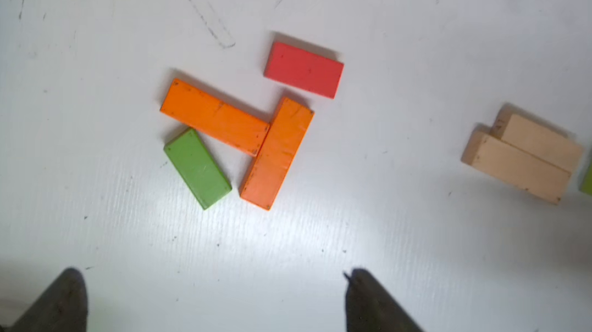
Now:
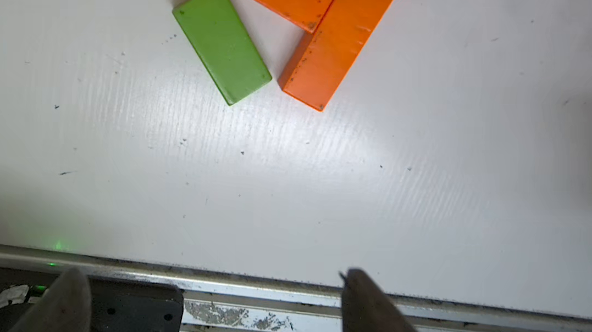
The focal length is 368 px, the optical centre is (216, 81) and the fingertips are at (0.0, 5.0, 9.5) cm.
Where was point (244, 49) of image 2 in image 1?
[212, 170]
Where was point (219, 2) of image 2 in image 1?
[193, 141]
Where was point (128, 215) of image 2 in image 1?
[135, 301]
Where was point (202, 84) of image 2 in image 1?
[186, 195]
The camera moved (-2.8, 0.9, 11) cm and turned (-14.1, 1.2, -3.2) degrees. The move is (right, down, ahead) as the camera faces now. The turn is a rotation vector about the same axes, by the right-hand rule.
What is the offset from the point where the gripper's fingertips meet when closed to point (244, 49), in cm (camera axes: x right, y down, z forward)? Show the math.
Match in image 1: (212, 170)
Lens distortion: small
With the camera's turn undone = (212, 170) rotated by (14.1, -1.2, 3.2) degrees = (202, 77)
Disparity in x = 202 − 244 = -42 px
Pixels from centre = 202 − 216 = -14 px
Depth = (focal length × move right − pixels from centre × move ahead) / disparity = (368 × (-2.8) − (-14) × 11) / (-42) = (-1030.4 − (-154)) / (-42) = -876.4 / (-42) = 20.9 cm
Right of the camera = (x − centre x) × depth / focal length = (244 − 216) × 20.9 / 368 = 1.6 cm
Down from the camera = (y − centre y) × depth / focal length = (49 − 81) × 20.9 / 368 = -1.8 cm
Offset = (right, down, depth) − fingertips = (1.6, -1.8, 20.9) − (0.0, 5.0, 9.5) = (1.6, -6.8, 11.4) cm
Between the fingers? no
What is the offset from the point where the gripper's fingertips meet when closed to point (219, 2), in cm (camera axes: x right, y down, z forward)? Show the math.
Match in image 1: (193, 141)
Lens distortion: small, but non-square pixels can throw off triangulation
Depth ≈ 19.4 cm
Right of the camera ≈ 0.2 cm
Down from the camera ≈ -3.9 cm
Offset = (right, down, depth) − fingertips = (0.2, -3.9, 19.4) − (0.0, 5.0, 9.5) = (0.2, -8.9, 9.9) cm
Between the fingers? no
